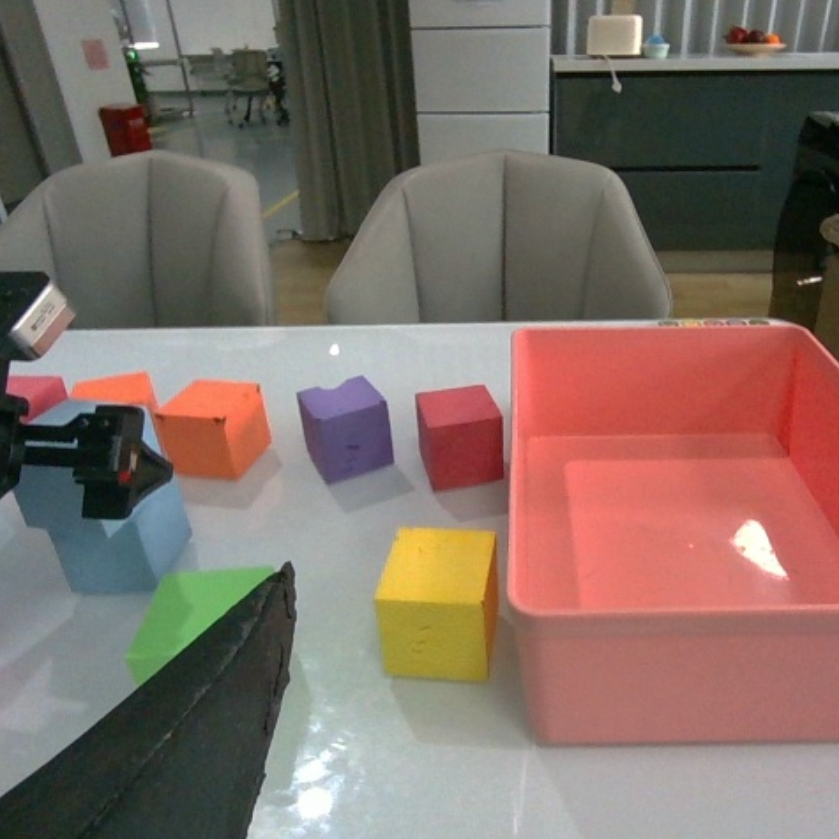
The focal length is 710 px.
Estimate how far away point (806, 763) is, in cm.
36.0
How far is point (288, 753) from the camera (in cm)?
37.5
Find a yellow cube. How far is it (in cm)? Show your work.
Location: (438, 601)
Opposite edges: (436, 529), (436, 679)
Size in pixels = 679 - 529 = 150 px
Actual size ≈ 8.6 cm
Depth = focal length * actual size / size in pixels = 710 * 8.6 / 150 = 40.7 cm
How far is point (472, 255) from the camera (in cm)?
107.4
